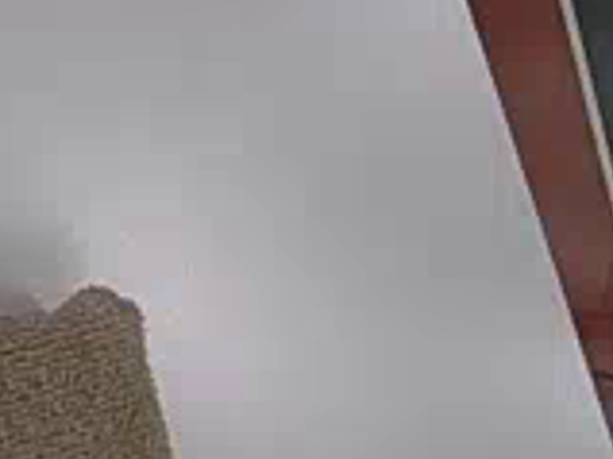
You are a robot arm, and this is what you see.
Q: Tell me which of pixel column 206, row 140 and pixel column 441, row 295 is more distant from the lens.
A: pixel column 441, row 295
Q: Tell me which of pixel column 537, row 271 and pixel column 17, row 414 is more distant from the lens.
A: pixel column 537, row 271
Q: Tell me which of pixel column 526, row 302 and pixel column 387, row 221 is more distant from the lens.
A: pixel column 526, row 302
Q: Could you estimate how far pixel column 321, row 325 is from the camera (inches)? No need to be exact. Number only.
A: 13
